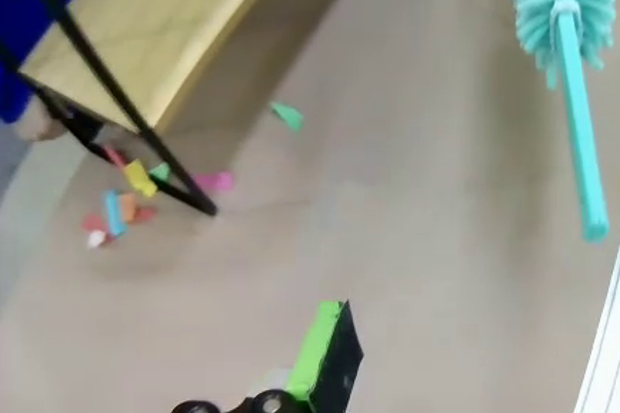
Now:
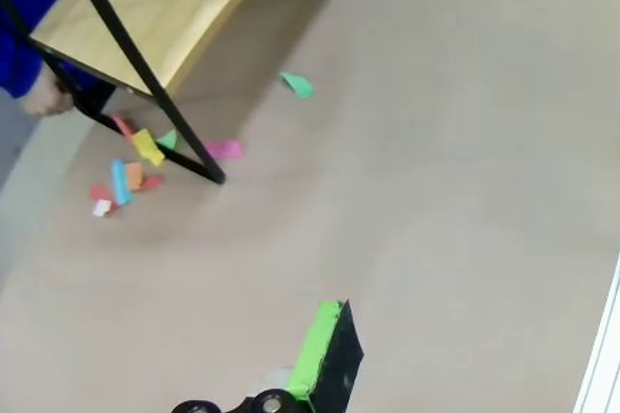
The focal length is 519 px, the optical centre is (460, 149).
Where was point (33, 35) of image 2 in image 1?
[22, 68]
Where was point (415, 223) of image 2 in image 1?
[405, 254]
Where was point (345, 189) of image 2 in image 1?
[335, 220]
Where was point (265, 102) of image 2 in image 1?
[255, 132]
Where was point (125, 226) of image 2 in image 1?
[119, 257]
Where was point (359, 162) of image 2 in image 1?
[349, 193]
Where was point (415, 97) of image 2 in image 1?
[404, 127]
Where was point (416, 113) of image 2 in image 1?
[406, 143]
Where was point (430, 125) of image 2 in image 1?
[420, 154]
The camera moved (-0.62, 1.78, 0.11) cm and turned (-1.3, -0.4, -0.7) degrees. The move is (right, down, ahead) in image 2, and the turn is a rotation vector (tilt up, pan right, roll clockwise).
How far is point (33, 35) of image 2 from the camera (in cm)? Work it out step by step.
Same point in image 1: (22, 68)
Lens distortion: too large to triangulate
Depth ~ 36.3 cm
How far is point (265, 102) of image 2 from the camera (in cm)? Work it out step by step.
Same point in image 1: (255, 132)
Lens distortion: too large to triangulate
Depth ~ 53.0 cm
